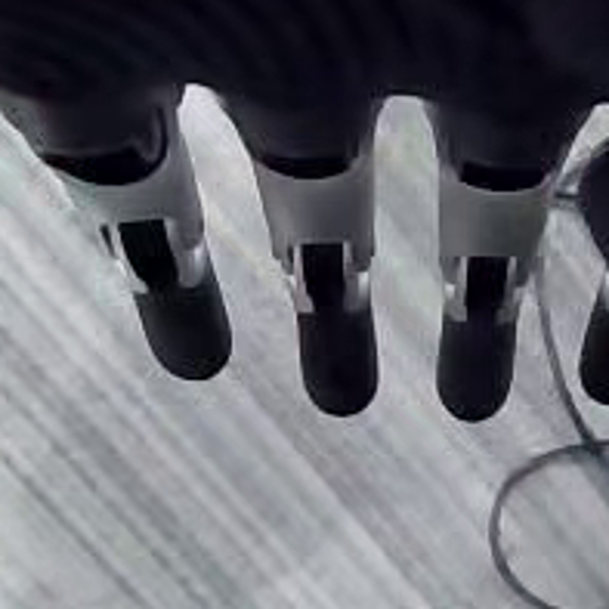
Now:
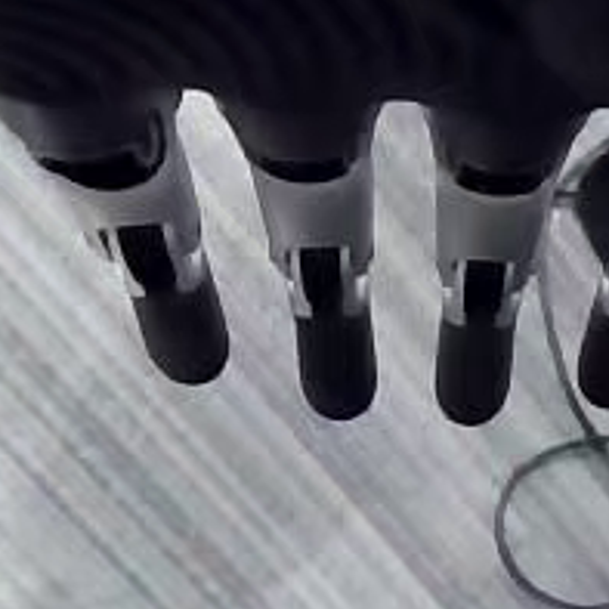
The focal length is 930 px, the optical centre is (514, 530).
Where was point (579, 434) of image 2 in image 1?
[576, 438]
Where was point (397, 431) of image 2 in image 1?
[391, 435]
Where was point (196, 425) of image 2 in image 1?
[187, 427]
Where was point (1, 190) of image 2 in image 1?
out of view
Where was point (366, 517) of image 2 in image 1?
[359, 522]
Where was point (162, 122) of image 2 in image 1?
on the gripper
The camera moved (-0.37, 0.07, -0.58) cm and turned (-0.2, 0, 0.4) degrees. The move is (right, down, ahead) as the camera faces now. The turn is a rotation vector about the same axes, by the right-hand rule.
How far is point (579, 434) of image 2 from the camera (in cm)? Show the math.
In image 1: (576, 438)
Lens distortion: small
With the camera's turn undone = (576, 438) rotated by (0.2, 0, -0.4) degrees = (575, 434)
Disparity in x = 575 - 579 = -4 px, too small to triangulate
Estimated depth ~ 71.2 cm
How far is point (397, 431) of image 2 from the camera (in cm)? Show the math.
In image 1: (391, 435)
Lens distortion: small
With the camera's turn undone = (391, 435) rotated by (0.2, 0, -0.4) degrees = (390, 433)
Disparity in x = 390 - 397 = -7 px, too small to triangulate
Estimated depth ~ 64.5 cm
